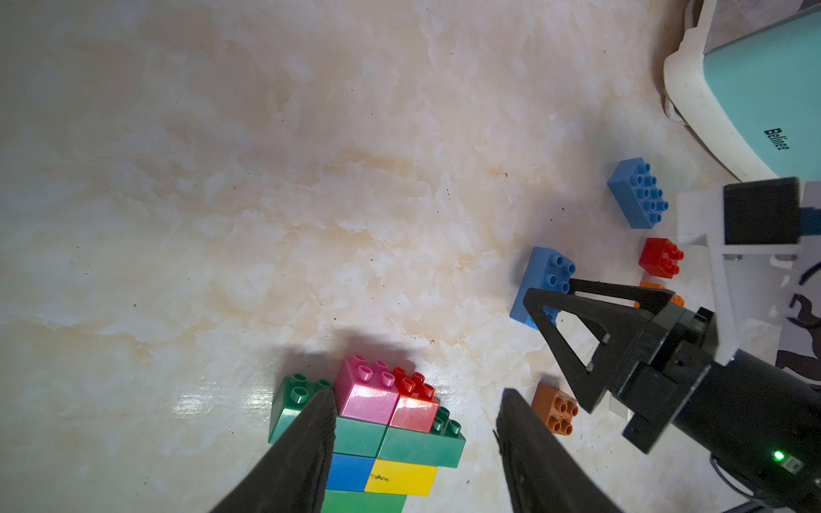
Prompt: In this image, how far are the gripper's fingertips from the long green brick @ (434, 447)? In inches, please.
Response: 4.7 inches

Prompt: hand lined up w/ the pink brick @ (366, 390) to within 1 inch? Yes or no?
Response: no

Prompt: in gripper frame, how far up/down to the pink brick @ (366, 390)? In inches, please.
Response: down 2.3 inches

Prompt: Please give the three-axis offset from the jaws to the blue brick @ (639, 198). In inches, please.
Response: right 8.7 inches, up 0.0 inches, forward 8.2 inches

